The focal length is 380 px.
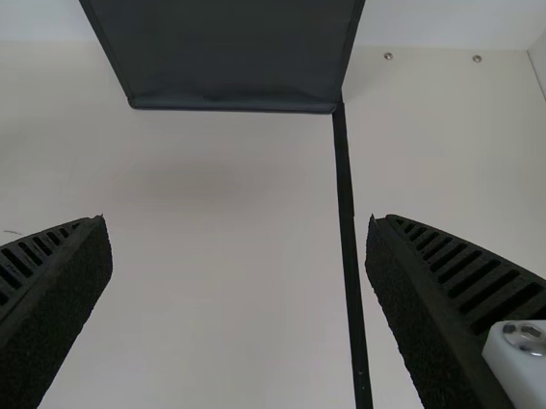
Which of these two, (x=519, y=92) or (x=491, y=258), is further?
(x=519, y=92)

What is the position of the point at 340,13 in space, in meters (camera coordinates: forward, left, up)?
(0.407, -0.073, 0.206)

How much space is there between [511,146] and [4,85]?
0.739 metres

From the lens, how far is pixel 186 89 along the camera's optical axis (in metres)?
0.506

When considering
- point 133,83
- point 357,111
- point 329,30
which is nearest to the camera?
point 329,30

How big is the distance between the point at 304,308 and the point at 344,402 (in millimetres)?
103

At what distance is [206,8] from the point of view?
15.65 inches

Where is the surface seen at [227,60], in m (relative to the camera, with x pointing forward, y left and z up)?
(0.461, 0.056, 0.177)

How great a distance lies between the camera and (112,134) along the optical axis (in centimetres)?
51.4

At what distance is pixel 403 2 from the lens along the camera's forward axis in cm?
54.0

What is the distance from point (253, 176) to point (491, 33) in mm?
443

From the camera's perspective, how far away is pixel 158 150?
1.661 feet

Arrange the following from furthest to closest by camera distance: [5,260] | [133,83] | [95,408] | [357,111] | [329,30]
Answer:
[357,111] > [133,83] > [329,30] > [95,408] > [5,260]

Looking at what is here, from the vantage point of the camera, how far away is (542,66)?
0.585m

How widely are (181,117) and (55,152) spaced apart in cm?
17.5

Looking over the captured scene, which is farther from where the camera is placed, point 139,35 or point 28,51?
point 28,51

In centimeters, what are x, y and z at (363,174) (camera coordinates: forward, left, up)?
(50.5, -12.0, 4.0)

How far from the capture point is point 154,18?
40.7 centimetres

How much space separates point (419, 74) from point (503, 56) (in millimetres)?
152

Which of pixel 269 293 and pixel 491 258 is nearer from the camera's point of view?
pixel 491 258

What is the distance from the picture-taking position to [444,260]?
0.090m

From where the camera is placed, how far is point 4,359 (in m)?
0.065

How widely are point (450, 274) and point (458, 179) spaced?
47.4cm
